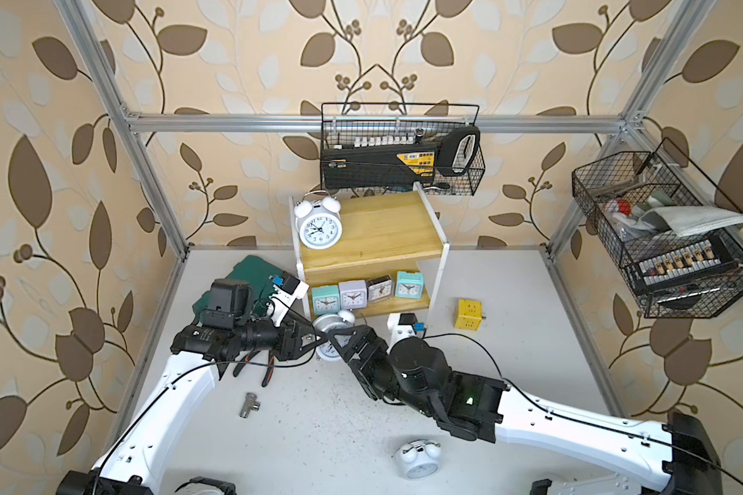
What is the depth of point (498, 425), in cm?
49.8
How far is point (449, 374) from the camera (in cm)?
54.5
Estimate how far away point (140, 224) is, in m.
1.045
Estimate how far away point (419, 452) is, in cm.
75.9
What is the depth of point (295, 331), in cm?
68.7
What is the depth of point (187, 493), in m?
0.598
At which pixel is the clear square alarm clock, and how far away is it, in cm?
(379, 289), 87.6 cm
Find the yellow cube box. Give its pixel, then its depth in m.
(469, 312), 1.010 m
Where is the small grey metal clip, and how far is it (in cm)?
(250, 402), 89.9 cm
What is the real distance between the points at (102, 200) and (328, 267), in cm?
55.7
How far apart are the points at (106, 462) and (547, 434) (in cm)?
49.8
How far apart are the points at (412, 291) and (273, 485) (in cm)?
51.0
